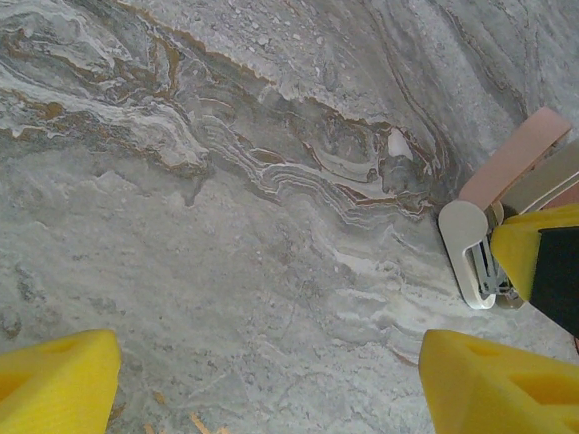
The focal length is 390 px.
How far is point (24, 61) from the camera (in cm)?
11.7
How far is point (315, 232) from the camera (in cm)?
17.0
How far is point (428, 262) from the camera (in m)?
0.21
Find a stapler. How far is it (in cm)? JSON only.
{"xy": [504, 186], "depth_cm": 19.3}
